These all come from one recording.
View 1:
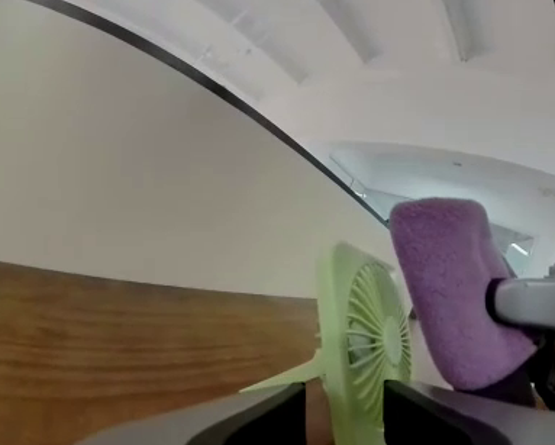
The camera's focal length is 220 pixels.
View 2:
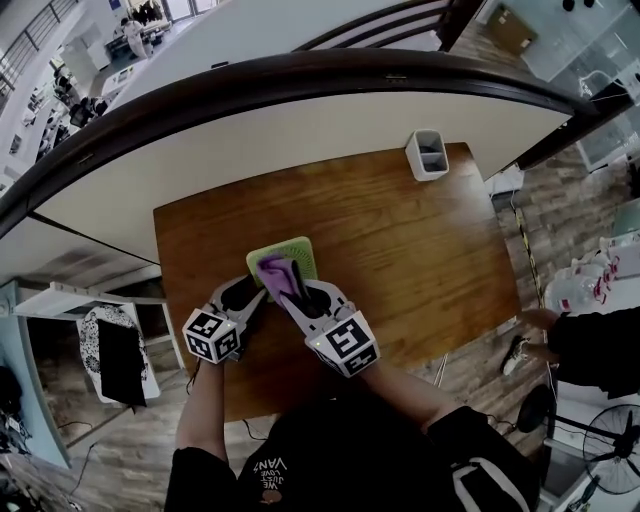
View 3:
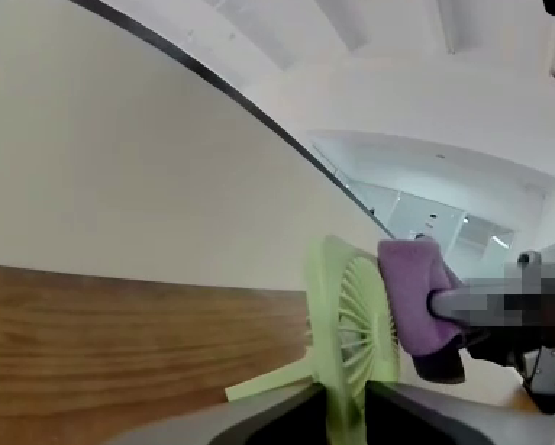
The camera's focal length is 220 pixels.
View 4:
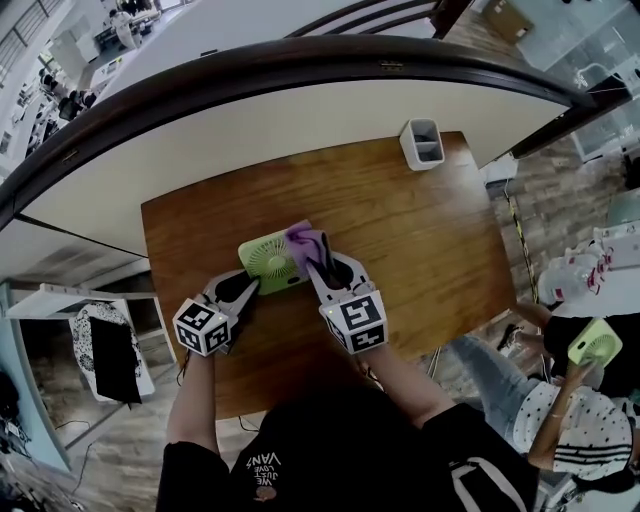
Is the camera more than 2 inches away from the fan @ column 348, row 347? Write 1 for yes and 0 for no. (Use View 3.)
1
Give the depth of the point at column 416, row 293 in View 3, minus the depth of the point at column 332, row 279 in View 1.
2.0 inches
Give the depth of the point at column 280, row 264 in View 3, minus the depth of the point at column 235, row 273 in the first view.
2.8 inches
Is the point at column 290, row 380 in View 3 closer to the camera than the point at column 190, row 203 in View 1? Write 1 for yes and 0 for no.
1
